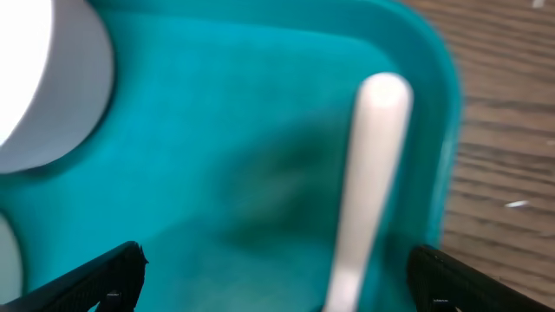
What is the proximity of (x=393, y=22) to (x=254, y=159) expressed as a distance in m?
0.085

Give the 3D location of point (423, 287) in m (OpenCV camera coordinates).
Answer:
(0.045, 0.041, 0.085)

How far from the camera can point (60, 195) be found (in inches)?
5.98

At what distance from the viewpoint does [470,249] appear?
0.117 metres

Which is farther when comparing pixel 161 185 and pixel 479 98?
pixel 161 185

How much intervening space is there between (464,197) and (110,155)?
0.171 m

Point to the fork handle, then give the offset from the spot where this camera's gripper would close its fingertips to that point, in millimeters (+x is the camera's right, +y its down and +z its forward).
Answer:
[368,165], offset (40, -31, 23)

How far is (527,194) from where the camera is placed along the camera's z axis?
0.379 ft

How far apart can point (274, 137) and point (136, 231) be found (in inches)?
3.35

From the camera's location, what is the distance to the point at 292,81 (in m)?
0.134

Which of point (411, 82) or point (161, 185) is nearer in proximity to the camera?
point (411, 82)

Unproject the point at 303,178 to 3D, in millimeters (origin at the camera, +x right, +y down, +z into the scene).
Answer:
(13, 11, 129)

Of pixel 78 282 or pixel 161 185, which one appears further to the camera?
pixel 161 185

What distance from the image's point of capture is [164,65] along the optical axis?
146mm

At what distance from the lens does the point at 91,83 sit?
12.5cm

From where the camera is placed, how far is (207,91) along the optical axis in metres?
0.141

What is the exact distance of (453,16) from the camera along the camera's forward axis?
12.5 cm

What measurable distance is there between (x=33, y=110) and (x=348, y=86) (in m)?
0.126
